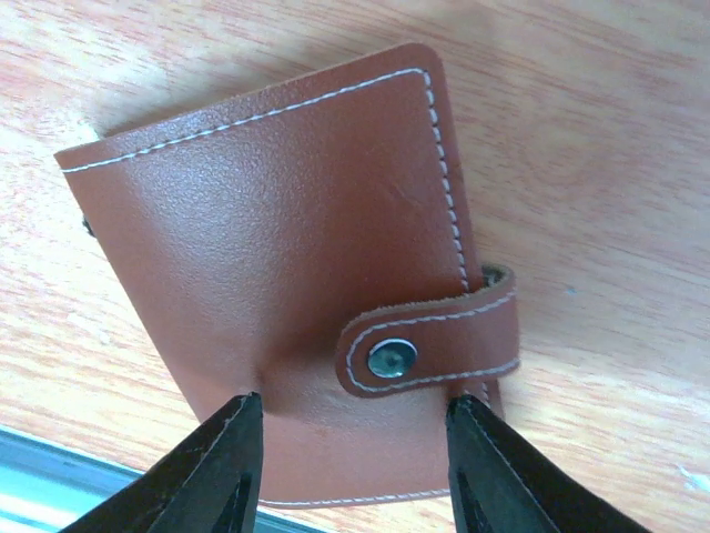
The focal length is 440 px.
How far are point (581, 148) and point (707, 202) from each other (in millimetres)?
28

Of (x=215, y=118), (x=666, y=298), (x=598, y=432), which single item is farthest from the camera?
(x=598, y=432)

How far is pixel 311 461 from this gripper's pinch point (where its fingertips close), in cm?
2.4

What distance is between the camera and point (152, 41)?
0.084 meters

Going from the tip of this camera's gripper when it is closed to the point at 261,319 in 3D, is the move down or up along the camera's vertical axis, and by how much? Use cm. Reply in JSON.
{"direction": "up", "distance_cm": 2.2}

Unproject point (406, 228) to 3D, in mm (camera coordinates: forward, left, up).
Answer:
(79, -10, 6)

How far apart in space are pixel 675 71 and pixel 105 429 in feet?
0.574

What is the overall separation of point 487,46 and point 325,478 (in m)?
0.105

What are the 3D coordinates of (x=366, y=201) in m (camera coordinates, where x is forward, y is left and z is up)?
(0.077, -0.003, 0.011)

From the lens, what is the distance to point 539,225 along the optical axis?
0.303ft

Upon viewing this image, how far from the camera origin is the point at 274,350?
9.4 cm

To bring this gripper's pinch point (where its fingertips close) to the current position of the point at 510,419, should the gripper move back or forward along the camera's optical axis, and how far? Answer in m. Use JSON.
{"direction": "forward", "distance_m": 0.023}

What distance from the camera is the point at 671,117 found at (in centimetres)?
8.0

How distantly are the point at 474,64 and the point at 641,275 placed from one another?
5.9 centimetres

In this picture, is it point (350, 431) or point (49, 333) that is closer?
point (350, 431)

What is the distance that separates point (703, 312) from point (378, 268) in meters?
0.076

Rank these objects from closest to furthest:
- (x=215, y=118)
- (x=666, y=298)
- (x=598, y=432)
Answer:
(x=215, y=118), (x=666, y=298), (x=598, y=432)

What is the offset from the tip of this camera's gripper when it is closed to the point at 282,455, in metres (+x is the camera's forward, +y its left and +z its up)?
(0.014, 0.018, -0.015)

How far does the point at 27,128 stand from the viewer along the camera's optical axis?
0.095m

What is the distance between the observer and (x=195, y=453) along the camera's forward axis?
0.219 feet

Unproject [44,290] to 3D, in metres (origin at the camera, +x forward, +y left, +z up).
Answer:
(0.117, 0.083, -0.007)

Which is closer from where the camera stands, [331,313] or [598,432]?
[331,313]

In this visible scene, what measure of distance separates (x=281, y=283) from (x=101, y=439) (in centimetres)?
10.5

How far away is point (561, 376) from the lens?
0.360 ft

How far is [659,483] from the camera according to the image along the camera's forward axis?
12.3 centimetres

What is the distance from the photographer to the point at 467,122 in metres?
0.084
